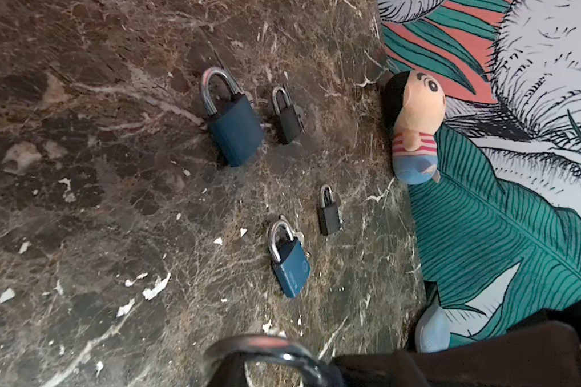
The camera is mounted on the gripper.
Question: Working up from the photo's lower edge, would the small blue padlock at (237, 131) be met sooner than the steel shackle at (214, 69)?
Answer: yes

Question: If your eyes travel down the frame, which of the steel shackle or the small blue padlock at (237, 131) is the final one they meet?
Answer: the small blue padlock

